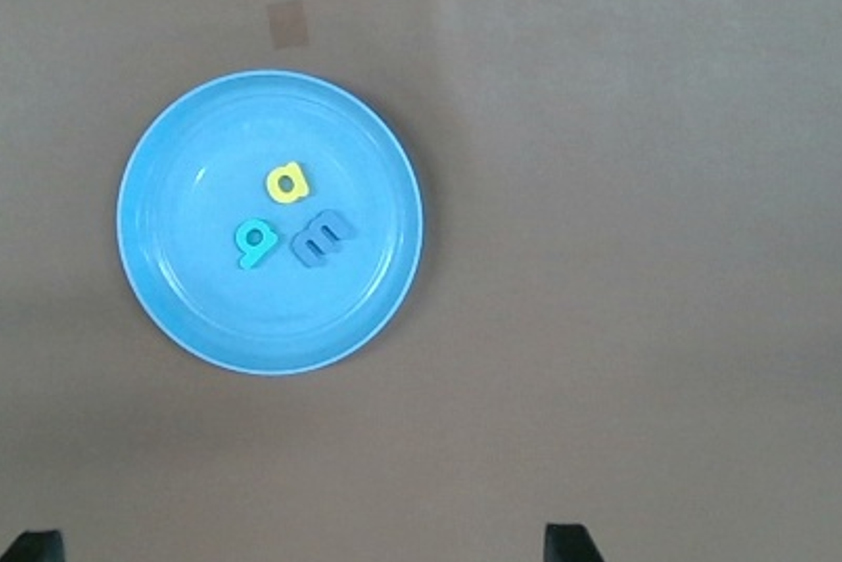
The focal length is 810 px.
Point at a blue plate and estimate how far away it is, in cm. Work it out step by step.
Position in the image: (270, 220)
Edges: (115, 222), (425, 222)
Apparent size = 425 − 115 = 310 px
Physical size ≈ 20.1 cm
Distance from the camera = focal length × physical size ÷ apparent size = 810 × 20.1 ÷ 310 = 52.5 cm
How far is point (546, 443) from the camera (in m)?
0.566
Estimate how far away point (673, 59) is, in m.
0.534
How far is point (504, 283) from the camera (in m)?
0.552
